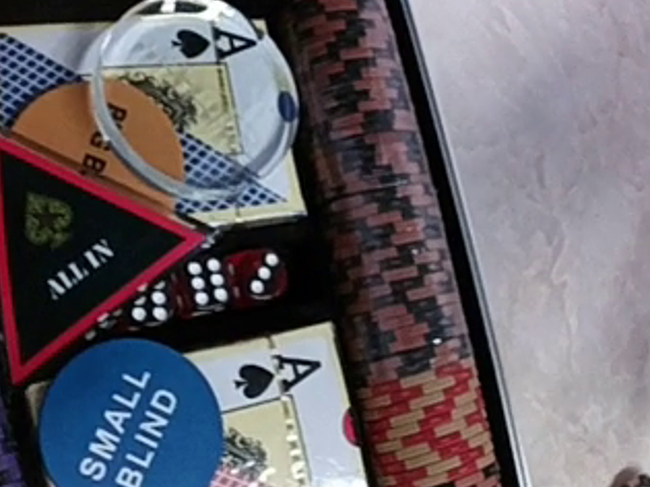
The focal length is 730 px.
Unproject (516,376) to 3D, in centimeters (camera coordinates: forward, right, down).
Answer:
(28.3, 7.7, 5.3)

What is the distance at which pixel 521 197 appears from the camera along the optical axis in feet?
1.00

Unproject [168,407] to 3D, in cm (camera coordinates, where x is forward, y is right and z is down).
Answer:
(18.1, -4.0, 4.2)

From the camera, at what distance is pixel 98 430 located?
0.17m

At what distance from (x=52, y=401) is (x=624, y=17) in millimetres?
365

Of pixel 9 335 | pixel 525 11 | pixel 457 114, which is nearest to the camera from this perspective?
pixel 9 335

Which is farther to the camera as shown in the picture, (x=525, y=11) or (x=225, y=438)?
(x=525, y=11)

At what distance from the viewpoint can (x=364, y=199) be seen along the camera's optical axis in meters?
0.21

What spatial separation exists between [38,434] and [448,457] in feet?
0.38

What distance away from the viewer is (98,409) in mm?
172

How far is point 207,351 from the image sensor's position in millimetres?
194

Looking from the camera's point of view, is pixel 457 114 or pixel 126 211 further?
pixel 457 114

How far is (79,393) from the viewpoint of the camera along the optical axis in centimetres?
17.1

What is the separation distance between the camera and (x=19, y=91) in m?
0.18

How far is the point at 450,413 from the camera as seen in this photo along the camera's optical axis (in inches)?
8.17

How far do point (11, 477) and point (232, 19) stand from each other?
143 mm

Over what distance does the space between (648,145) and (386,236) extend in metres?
0.23

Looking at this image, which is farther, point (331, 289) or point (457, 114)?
point (457, 114)

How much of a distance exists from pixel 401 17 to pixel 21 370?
172 mm

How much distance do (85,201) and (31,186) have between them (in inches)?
0.54

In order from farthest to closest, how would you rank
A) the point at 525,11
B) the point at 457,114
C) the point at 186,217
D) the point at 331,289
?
the point at 525,11
the point at 457,114
the point at 331,289
the point at 186,217

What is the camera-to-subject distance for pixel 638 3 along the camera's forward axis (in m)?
0.40

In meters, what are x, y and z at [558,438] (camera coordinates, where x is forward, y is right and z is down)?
(0.287, 0.097, 0.082)
